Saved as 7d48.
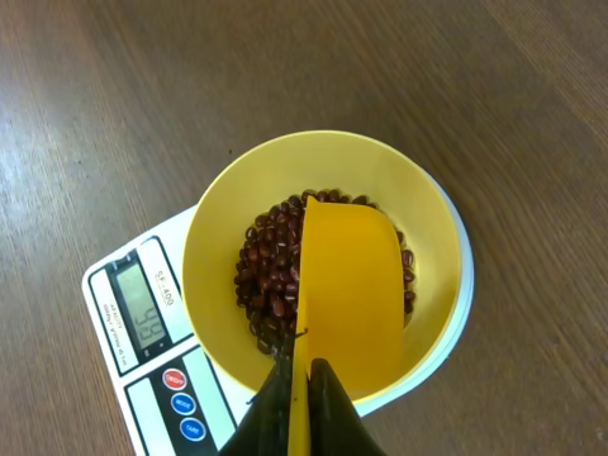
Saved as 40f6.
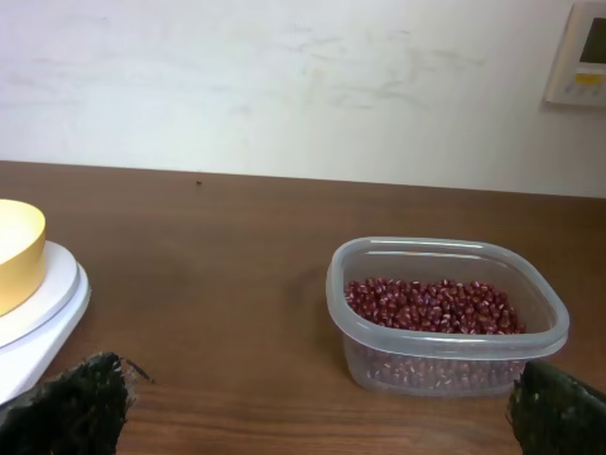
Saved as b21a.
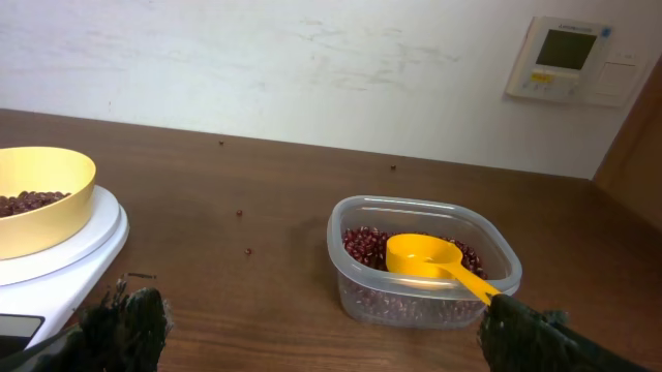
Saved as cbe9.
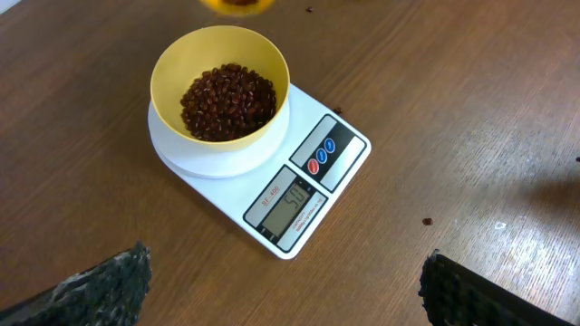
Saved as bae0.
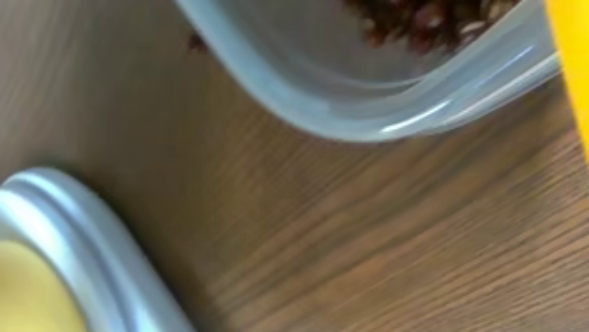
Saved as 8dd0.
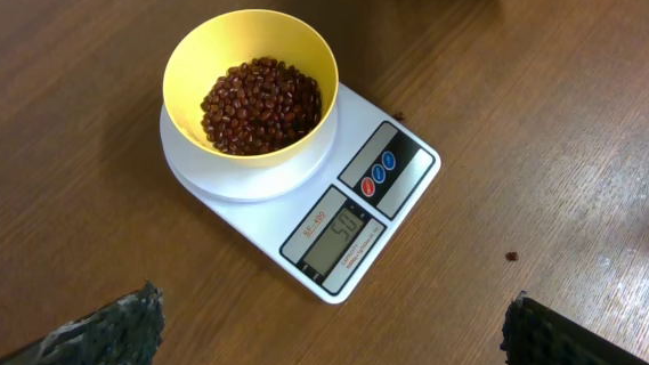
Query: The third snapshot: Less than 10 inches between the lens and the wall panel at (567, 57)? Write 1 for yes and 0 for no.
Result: 0
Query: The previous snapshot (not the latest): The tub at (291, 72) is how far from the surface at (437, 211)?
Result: approximately 3.6 inches
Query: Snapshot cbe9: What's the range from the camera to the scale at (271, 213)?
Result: approximately 11.1 inches
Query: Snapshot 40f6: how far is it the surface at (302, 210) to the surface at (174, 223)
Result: approximately 6.2 inches
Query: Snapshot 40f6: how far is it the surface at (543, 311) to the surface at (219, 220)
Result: approximately 14.1 inches
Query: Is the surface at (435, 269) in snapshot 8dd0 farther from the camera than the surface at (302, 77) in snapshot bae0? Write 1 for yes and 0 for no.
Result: 1
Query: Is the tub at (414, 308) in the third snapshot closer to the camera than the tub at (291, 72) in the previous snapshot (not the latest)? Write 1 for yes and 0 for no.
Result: 0
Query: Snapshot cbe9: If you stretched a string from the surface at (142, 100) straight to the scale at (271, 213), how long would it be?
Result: approximately 8.1 inches
